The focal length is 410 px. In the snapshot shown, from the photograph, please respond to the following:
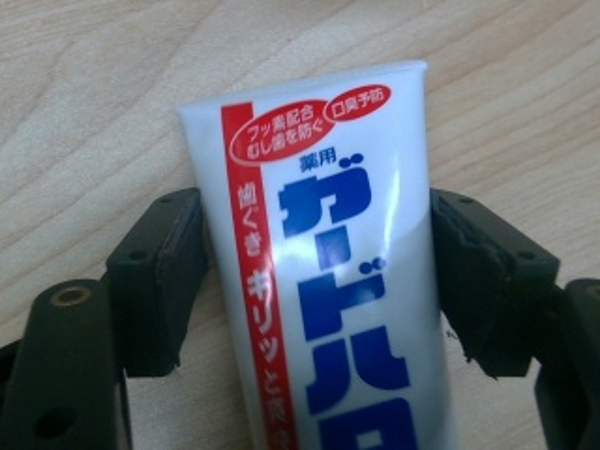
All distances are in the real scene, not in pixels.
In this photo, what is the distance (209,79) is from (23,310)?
7.8cm

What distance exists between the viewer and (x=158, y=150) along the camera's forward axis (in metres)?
0.107

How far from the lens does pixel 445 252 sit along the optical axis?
87 mm

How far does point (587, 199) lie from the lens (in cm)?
12.0

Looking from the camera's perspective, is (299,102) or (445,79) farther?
(445,79)

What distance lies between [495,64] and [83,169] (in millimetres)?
118

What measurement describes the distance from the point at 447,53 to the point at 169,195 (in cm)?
8.7

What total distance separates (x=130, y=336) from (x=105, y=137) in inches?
2.36

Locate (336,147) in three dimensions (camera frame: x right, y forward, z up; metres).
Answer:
(0.007, 0.081, 0.015)

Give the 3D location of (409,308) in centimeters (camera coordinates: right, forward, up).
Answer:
(2.2, 8.4, -1.7)

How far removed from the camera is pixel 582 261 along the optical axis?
0.118 m

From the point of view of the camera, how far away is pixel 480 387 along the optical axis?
11.4cm

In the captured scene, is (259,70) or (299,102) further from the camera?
(259,70)

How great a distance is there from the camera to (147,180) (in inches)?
4.18

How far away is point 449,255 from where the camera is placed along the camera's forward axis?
8.6 cm

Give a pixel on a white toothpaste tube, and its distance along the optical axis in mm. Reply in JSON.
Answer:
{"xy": [332, 261], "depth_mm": 81}

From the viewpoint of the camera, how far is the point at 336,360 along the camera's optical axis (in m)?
0.081
